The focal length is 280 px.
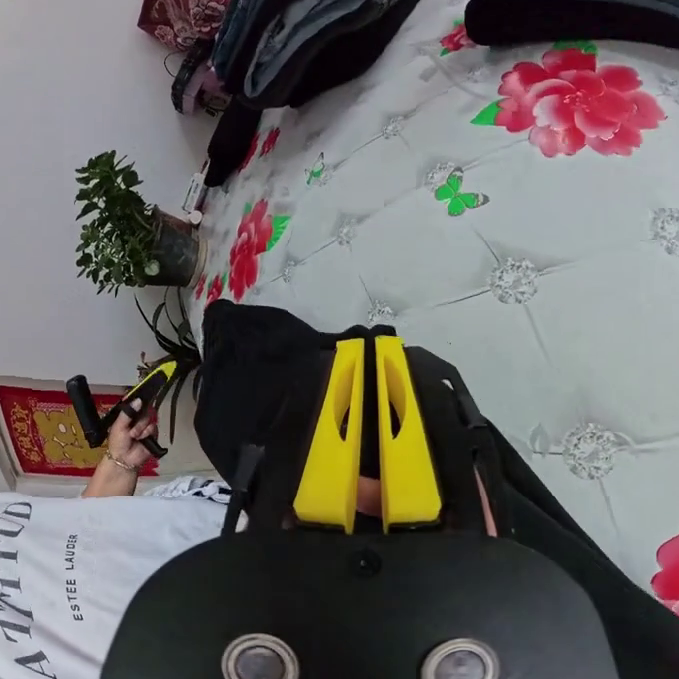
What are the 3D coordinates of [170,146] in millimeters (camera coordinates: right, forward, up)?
(-706, 883, 794)

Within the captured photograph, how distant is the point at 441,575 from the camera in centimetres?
3.9

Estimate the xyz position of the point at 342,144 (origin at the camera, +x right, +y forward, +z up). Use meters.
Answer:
(0.001, 0.334, 0.268)

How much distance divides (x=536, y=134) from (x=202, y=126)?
1.270m

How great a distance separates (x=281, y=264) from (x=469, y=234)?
0.930 feet

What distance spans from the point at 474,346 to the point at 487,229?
0.289 feet

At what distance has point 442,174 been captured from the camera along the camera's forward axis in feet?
0.705

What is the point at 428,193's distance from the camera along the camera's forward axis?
0.738ft

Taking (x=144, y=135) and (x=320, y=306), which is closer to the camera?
(x=320, y=306)

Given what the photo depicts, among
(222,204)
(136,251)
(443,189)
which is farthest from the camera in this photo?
(222,204)

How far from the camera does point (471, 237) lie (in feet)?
0.627

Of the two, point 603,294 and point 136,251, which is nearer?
point 603,294

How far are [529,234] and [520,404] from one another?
0.377 feet

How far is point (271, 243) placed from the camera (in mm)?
444

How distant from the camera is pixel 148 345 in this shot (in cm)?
111.9

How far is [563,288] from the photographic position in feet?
0.455

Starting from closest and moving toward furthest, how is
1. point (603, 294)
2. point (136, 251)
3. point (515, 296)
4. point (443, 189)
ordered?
1. point (603, 294)
2. point (515, 296)
3. point (443, 189)
4. point (136, 251)

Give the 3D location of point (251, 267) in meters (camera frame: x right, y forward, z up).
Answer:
(-0.162, 0.492, 0.132)

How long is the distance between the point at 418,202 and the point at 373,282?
0.283 feet

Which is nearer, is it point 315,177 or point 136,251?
point 315,177

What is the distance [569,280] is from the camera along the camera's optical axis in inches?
5.35

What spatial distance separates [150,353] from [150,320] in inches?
6.38

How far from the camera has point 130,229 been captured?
0.631m
